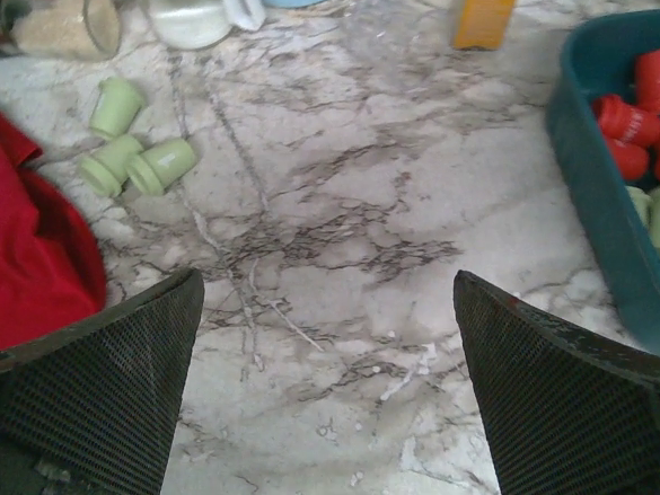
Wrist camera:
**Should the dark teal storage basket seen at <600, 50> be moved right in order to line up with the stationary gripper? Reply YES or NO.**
NO

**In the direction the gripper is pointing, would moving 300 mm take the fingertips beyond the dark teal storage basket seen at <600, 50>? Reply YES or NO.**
YES

